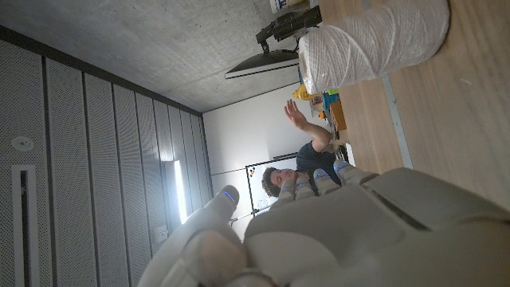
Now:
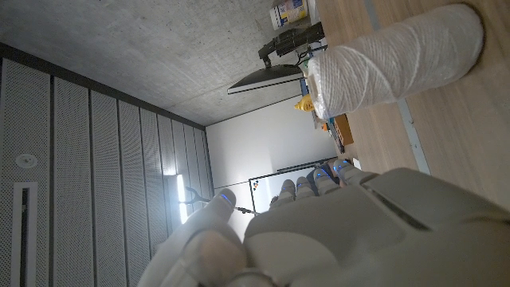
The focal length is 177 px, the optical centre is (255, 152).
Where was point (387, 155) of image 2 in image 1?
[374, 135]
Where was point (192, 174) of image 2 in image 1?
[189, 160]
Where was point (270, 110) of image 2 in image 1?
[268, 97]
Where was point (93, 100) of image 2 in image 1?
[87, 83]
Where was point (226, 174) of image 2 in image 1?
[223, 161]
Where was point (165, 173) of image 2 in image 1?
[162, 159]
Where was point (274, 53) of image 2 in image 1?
[272, 37]
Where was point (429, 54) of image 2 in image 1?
[402, 33]
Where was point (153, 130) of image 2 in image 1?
[149, 116]
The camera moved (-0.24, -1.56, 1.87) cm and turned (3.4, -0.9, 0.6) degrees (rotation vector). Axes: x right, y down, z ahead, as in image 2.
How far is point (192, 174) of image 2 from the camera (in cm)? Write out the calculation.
Match in image 1: (189, 160)
Lens distortion: small
Corrected for the turn = (189, 160) rotated by (-3.4, 0.9, -0.6) degrees = (192, 171)
Parallax in y = 171 - 174 = -3 px, too small to triangulate
Depth ≈ 221.3 cm
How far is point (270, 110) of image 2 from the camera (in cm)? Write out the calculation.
Match in image 1: (268, 97)
Lens distortion: small
Corrected for the turn = (268, 97) rotated by (-3.4, 0.9, -0.6) degrees = (270, 108)
Parallax in y = 108 - 110 = -2 px, too small to triangulate
Depth ≈ 236.8 cm
